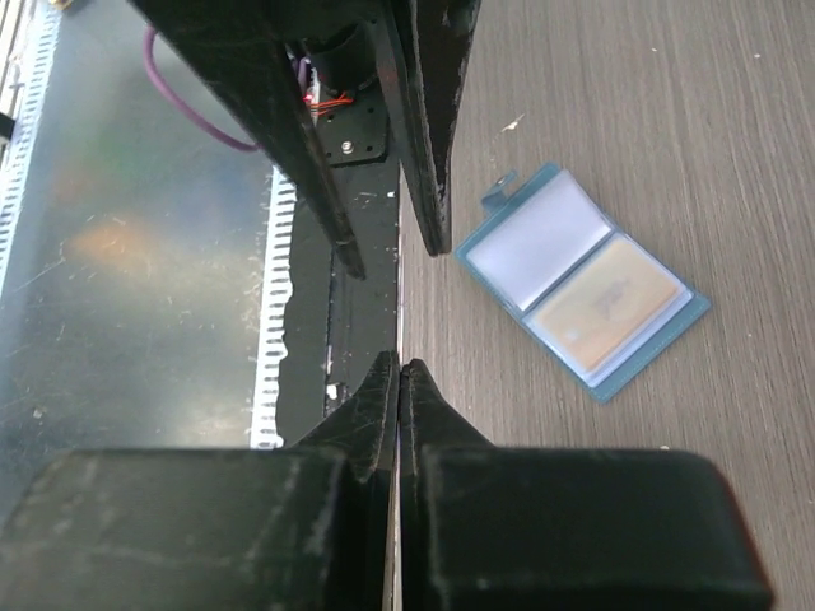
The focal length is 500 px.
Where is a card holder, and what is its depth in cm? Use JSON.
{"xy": [583, 289], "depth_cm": 35.9}
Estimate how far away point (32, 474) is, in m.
0.479
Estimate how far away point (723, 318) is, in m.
0.339
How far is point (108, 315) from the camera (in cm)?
49.8
